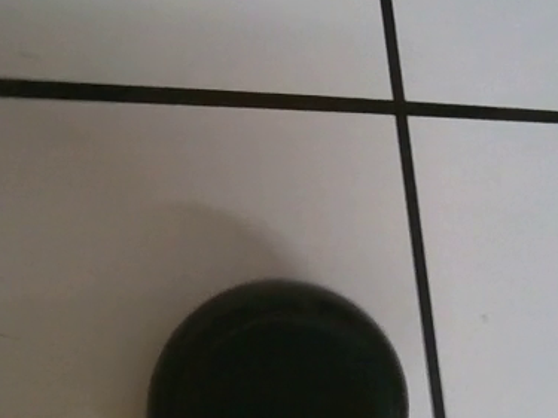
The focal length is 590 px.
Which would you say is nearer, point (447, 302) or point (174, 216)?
point (174, 216)

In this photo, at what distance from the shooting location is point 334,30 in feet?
0.496

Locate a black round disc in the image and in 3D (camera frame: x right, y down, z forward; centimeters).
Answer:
[277, 406], at (0.0, 3.4, 10.0)

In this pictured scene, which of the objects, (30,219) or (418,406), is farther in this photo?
(418,406)

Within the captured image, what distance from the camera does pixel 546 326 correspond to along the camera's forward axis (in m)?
0.158

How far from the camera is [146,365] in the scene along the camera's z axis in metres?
0.118

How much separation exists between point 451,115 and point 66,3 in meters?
0.098

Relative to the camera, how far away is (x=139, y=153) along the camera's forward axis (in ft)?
0.414

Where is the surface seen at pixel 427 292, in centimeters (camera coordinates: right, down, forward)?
(3.8, 2.1, 14.6)

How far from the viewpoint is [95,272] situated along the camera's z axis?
0.387 feet

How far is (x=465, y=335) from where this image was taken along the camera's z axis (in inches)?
5.80

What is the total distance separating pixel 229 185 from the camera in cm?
13.2

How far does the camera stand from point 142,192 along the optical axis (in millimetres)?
125

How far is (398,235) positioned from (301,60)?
0.049 meters

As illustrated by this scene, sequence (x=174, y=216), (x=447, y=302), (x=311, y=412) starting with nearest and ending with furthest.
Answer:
(x=311, y=412) < (x=174, y=216) < (x=447, y=302)

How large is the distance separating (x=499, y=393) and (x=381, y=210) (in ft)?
0.189

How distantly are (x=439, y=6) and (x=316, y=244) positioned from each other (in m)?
0.079

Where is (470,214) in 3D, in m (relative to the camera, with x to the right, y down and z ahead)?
(0.051, 0.002, 0.156)
